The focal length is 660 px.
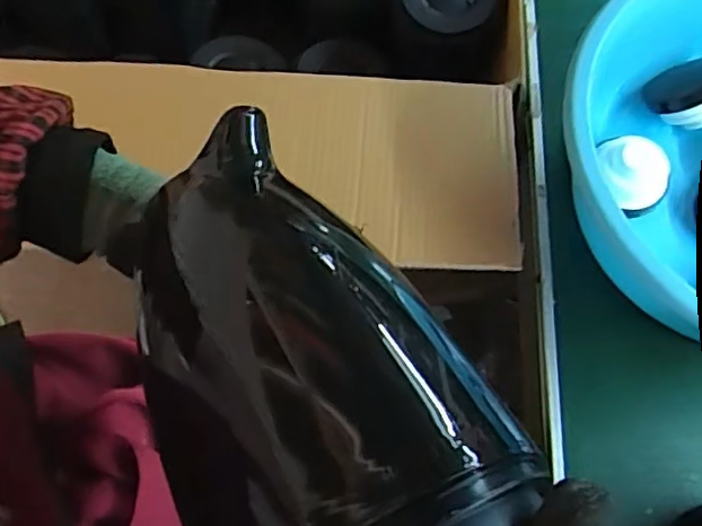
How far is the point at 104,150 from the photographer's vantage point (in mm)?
353

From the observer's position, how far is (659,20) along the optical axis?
0.599 metres

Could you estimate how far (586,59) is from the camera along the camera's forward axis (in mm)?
524

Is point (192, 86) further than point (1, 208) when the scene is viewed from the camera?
Yes

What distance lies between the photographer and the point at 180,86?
66.8cm

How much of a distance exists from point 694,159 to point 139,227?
549mm

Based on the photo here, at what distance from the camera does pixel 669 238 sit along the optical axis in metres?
0.607

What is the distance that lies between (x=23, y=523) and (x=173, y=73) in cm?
46.9

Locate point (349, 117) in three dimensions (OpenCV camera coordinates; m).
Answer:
(-0.002, -0.143, 0.656)

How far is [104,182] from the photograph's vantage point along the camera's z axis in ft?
1.120

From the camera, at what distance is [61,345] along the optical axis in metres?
0.475

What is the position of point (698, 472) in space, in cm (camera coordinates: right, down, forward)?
(28.7, 17.3, 54.8)

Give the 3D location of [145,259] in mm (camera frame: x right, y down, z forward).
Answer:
(-108, -2, 348)

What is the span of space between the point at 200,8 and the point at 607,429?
71.1cm

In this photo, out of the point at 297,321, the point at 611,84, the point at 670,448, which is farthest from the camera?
the point at 611,84

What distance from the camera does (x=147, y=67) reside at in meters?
0.663

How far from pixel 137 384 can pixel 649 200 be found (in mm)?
468

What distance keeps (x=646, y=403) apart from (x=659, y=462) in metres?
0.052

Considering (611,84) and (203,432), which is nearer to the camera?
(203,432)

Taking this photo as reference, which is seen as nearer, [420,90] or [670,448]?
[670,448]

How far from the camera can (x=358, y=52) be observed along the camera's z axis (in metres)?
0.784

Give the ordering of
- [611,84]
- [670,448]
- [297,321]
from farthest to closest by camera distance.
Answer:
[611,84] → [670,448] → [297,321]

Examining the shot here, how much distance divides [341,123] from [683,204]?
1.102 feet
